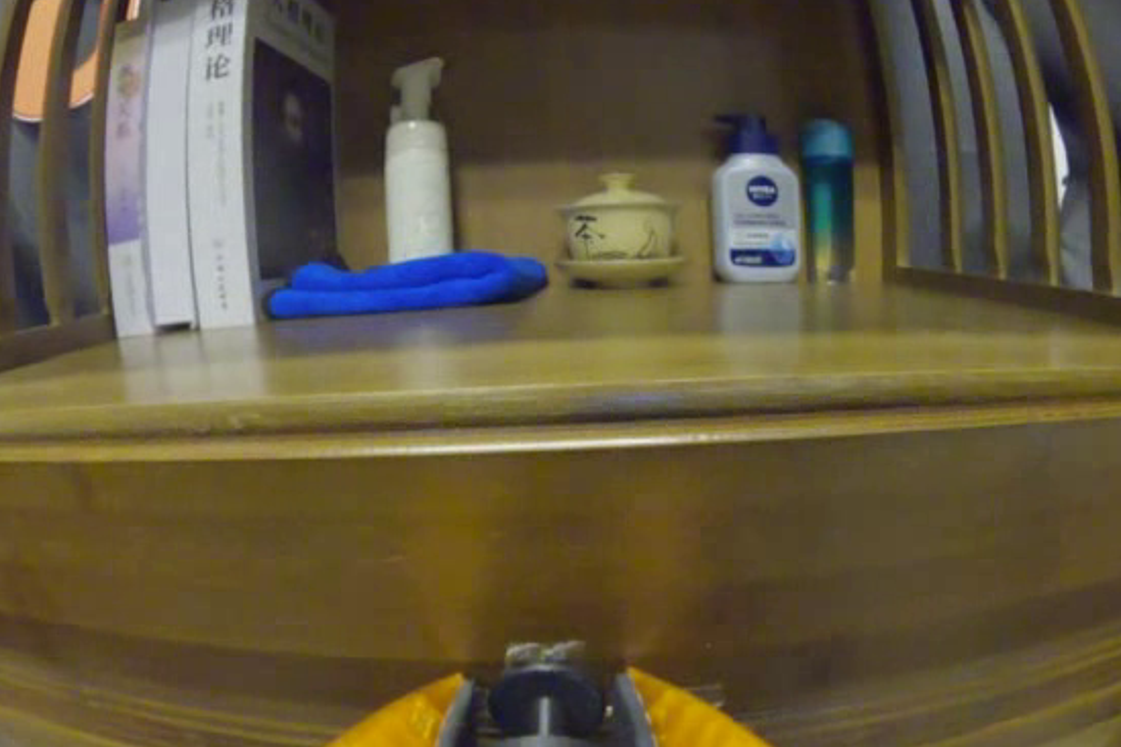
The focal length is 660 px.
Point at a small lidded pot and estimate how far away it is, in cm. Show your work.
Pixel: (619, 227)
Edges: (563, 229), (677, 233)
Apparent span = √((677 − 563)² + (233 − 229)²) = 114 px
Actual span ≈ 7.1 cm
Depth = focal length × actual span ÷ apparent span = 660 × 7.1 ÷ 114 = 41.1 cm
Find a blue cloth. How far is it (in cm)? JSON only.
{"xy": [409, 284], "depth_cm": 33.3}
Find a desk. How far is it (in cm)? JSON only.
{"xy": [558, 380], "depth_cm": 13.6}
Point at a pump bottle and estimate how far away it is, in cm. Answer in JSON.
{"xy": [419, 168], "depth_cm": 39.9}
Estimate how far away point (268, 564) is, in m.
0.13
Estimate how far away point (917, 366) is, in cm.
13.8
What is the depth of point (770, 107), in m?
0.42
